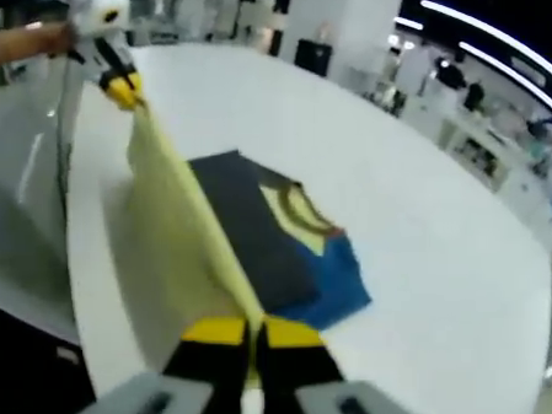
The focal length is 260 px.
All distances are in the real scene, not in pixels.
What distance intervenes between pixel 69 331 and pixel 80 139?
427 millimetres

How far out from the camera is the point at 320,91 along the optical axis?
106.7cm

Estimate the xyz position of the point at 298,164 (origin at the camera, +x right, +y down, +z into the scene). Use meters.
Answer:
(0.047, -0.088, 0.530)

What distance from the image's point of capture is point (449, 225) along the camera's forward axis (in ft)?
1.648

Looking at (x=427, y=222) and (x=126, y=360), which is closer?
(x=126, y=360)

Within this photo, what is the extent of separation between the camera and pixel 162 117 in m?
0.567

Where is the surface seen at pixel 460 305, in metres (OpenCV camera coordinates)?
(0.317, 0.167, 0.335)

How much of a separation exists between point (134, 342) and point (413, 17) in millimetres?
6694

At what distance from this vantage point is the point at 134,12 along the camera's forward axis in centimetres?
377.4

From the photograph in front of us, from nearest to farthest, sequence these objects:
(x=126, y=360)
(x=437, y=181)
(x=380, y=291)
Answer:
1. (x=126, y=360)
2. (x=380, y=291)
3. (x=437, y=181)

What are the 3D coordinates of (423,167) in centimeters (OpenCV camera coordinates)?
(46.5, -11.7, 71.2)

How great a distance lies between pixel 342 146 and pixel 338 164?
0.343 ft

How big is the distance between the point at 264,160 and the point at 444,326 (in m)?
0.443

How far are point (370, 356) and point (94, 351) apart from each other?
0.988 feet

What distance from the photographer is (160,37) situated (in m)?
4.433

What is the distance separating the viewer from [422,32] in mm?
4136

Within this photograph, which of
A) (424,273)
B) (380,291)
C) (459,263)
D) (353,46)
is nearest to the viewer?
(380,291)

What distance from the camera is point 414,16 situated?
401.5cm

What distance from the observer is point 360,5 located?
214.0cm

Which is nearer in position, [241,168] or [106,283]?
[106,283]

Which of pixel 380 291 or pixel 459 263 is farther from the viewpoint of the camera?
pixel 459 263

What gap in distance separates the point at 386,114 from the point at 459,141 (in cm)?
377.5

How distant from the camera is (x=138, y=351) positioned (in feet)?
0.655
